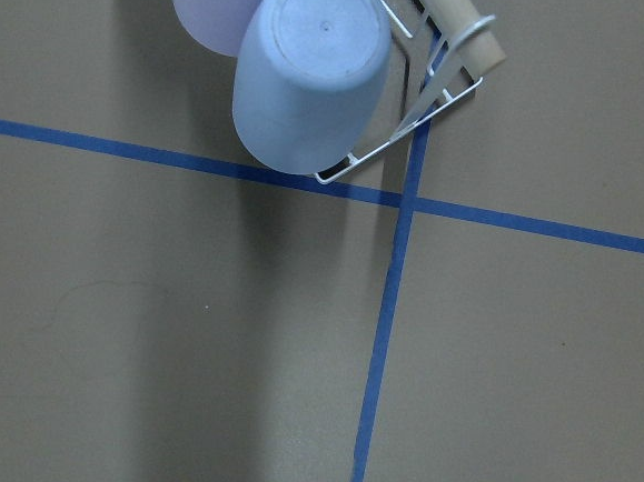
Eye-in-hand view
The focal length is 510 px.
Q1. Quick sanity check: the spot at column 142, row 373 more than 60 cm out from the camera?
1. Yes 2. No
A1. 2

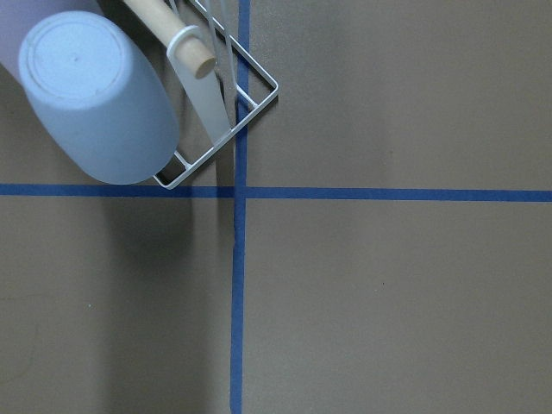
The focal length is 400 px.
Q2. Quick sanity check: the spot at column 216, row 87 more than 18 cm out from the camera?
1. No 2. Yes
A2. 2

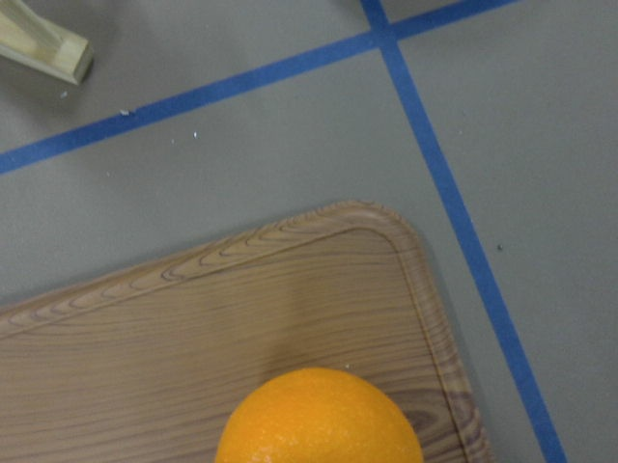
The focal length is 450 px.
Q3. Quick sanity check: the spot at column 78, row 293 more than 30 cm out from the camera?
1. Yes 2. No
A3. 2

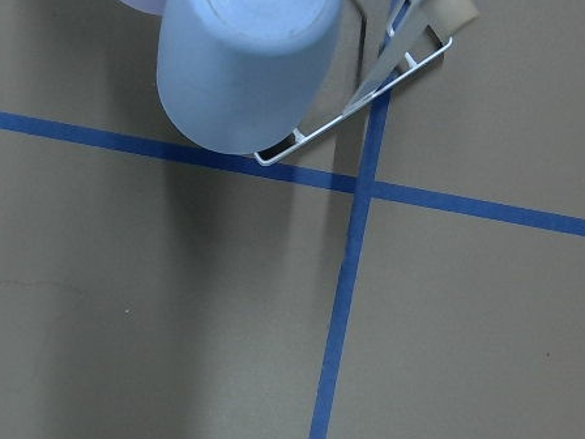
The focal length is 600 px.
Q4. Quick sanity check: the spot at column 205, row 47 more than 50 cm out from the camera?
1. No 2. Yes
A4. 1

